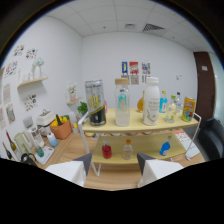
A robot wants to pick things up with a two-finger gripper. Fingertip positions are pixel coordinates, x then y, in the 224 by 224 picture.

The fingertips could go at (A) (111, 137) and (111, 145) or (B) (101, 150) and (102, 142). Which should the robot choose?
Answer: B

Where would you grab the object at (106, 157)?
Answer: [[99, 147], [112, 144]]

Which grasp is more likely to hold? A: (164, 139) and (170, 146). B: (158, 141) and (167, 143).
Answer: A

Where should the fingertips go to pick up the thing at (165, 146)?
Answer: [[161, 140], [173, 145]]

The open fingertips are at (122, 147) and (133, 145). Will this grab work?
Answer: Yes

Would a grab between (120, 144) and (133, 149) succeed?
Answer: Yes

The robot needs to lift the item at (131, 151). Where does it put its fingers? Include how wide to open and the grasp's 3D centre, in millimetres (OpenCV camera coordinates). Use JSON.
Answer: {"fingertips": [[122, 147], [133, 147]], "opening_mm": 43, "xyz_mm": [61, 134, 313]}

